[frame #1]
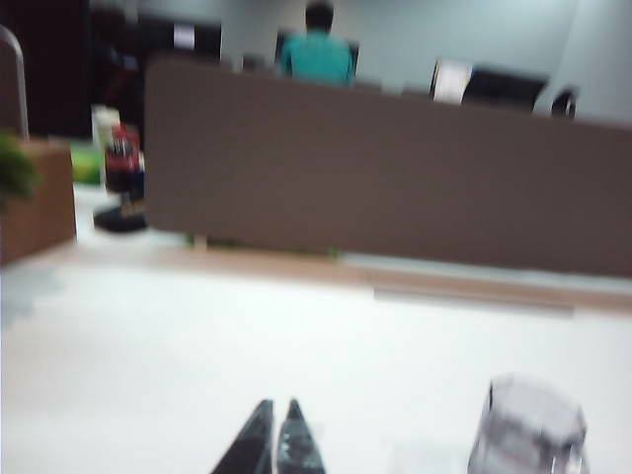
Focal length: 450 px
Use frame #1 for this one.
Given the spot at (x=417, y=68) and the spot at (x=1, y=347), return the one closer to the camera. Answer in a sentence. The spot at (x=1, y=347) is nearer.
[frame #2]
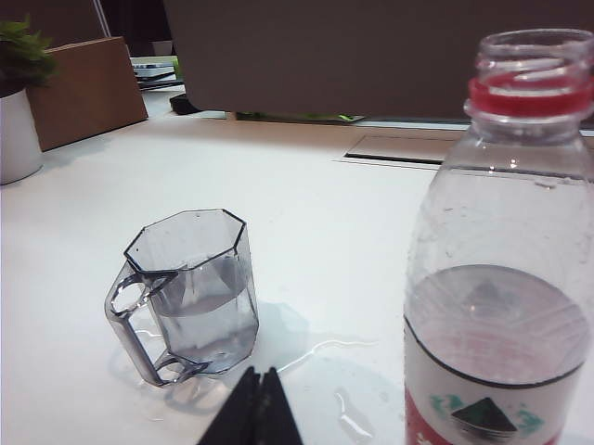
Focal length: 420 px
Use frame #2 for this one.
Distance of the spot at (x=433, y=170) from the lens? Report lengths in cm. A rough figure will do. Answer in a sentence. I'd estimate 56 centimetres.
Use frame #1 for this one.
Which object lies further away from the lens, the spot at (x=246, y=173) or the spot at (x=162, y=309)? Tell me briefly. Probably the spot at (x=246, y=173).
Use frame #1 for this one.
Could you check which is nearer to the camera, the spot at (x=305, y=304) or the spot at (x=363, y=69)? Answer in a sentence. The closer one is the spot at (x=305, y=304).
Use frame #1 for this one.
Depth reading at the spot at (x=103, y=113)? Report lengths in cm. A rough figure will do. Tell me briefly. Somewhere near 108 centimetres.
